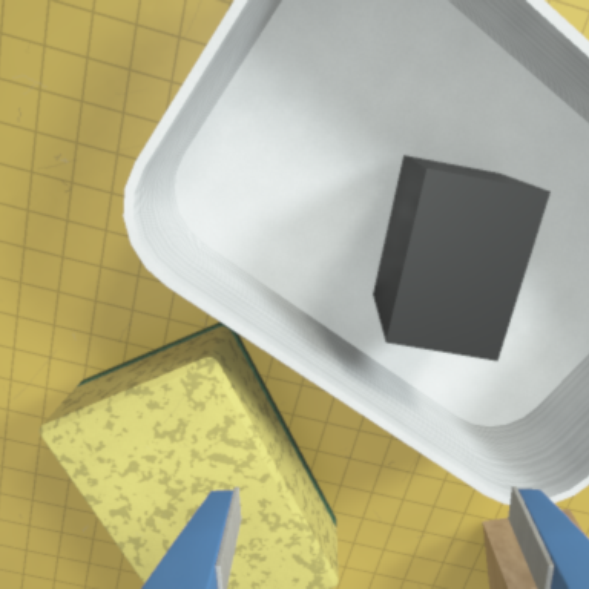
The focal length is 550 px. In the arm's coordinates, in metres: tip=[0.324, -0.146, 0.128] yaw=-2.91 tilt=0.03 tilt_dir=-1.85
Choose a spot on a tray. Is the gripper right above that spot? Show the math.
Tray: pixel (315, 200)
Spot straight below the gripper: (354, 351)
Offset right in the picture ≈ -0.015 m
Offset up in the picture ≈ 0.061 m
Picture right, in the arm's axes = (cos(yaw), sin(yaw)) = (cos(-2.91), sin(-2.91)) = (-0.973, -0.230)
Picture up, in the arm's axes = (-sin(yaw), cos(yaw)) = (0.230, -0.973)
Move = offset right · picture right + offset up · picture up = -0.015 · (-0.973, -0.230) + 0.061 · (0.230, -0.973) = (0.029, -0.056) m
New position = tip + move = (0.324, -0.146) + (0.029, -0.056) = (0.353, -0.202) m
Length of the move = √(0.029² + (-0.056)²) = 0.063 m
Lined up (within 0.02 m)? 0.063 ≥ 0.02, so no
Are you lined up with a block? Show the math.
Block: pixel (456, 256)
Spot straight below the gripper: (354, 351)
Offset right in the picture ≈ 0.026 m
Offset up in the picture ≈ 0.052 m
Picture right, in the arm's axes = (cos(yaw), sin(yaw)) = (cos(-2.91), sin(-2.91)) = (-0.973, -0.230)
Picture up, in the arm's axes = (-sin(yaw), cos(yaw)) = (0.230, -0.973)
Move = offset right · picture right + offset up · picture up = 0.026 · (-0.973, -0.230) + 0.052 · (0.230, -0.973) = (-0.013, -0.057) m
New position = tip + move = (0.324, -0.146) + (-0.013, -0.057) = (0.311, -0.203) m
Length of the move = √((-0.013)² + (-0.057)²) = 0.058 m
Lined up (within 0.02 m)? 0.058 ≥ 0.02, so no
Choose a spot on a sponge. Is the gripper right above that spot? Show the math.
Sponge: pixel (190, 447)
Spot straight below the gripper: (354, 351)
Offset right in the picture ≈ -0.060 m
Offset up in the picture ≈ -0.019 m
Picture right, in the arm's axes = (cos(yaw), sin(yaw)) = (cos(-2.91), sin(-2.91)) = (-0.973, -0.230)
Picture up, in the arm's axes = (-sin(yaw), cos(yaw)) = (0.230, -0.973)
Move = offset right · picture right + offset up · picture up = -0.060 · (-0.973, -0.230) + (-0.019) · (0.230, -0.973) = (0.054, 0.032) m
New position = tip + move = (0.324, -0.146) + (0.054, 0.032) = (0.378, -0.114) m
Length of the move = √(0.054² + 0.032²) = 0.063 m
Lined up (within 0.02 m)? 0.063 ≥ 0.02, so no
